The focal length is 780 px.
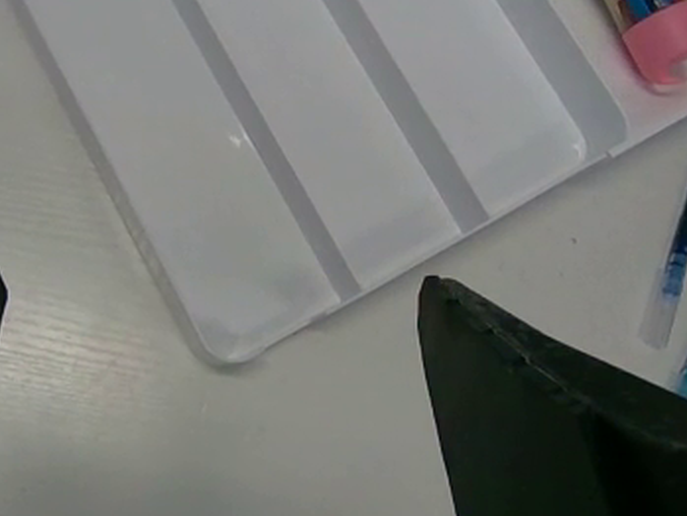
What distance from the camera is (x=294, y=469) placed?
1.242ft

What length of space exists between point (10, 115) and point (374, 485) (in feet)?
0.844

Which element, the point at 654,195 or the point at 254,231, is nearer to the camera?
the point at 254,231

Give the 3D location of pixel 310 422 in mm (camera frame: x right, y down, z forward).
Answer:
(-17, 80, 386)

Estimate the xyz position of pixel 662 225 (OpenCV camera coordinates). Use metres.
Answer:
(0.184, -0.020, 0.477)

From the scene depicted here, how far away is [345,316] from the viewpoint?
0.403 meters

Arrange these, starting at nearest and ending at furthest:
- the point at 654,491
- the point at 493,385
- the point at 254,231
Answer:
the point at 654,491 < the point at 493,385 < the point at 254,231

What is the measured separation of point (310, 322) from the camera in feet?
1.279

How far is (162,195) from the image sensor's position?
38.3 cm

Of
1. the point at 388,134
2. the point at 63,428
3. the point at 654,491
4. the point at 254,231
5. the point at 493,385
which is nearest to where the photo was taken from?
the point at 654,491

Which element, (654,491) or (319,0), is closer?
(654,491)

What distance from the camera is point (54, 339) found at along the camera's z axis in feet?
1.159

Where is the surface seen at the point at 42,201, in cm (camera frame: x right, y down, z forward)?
(-14.8, -2.7, 36.4)

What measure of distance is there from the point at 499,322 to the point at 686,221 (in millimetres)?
401

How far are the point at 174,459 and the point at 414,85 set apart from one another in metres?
0.241

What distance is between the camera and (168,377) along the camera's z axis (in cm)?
36.8

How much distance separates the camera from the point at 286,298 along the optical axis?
0.393 meters

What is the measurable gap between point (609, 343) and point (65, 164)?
1.006 ft

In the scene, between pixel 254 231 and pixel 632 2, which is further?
pixel 632 2

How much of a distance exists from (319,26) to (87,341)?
0.703 feet

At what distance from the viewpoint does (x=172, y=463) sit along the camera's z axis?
1.182 ft

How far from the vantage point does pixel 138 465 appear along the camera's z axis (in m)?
0.355

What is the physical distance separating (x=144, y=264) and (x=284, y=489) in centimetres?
12.7
